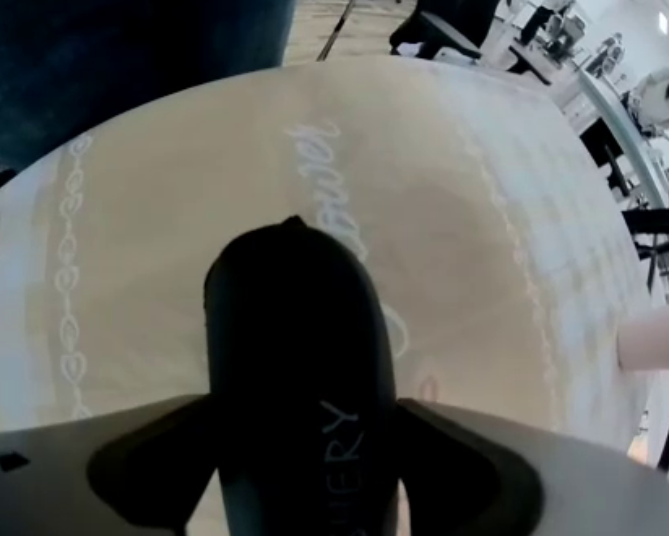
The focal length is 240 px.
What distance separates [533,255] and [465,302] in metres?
0.100

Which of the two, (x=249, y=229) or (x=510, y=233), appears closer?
(x=249, y=229)

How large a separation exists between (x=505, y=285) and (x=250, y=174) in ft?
0.651

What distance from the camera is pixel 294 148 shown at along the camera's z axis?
0.157m

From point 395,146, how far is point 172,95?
182 mm

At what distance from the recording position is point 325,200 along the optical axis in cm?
15.1

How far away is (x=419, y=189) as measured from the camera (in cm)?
17.2

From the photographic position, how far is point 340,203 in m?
0.153

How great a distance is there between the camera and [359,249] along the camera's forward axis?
14.7 centimetres

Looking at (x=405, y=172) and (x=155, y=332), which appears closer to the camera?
(x=155, y=332)

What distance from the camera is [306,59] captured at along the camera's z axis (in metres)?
1.293

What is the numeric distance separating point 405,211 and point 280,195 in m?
0.083

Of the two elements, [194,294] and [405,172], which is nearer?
[194,294]

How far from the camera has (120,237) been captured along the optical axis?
0.373 ft

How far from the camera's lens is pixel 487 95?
0.811 feet

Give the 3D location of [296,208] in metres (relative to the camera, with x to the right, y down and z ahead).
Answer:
(-0.023, -0.036, 0.145)

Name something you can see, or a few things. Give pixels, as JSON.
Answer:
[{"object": "glasses case", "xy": [302, 398]}]

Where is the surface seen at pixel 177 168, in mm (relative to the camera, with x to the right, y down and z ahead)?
(-100, -66, 134)
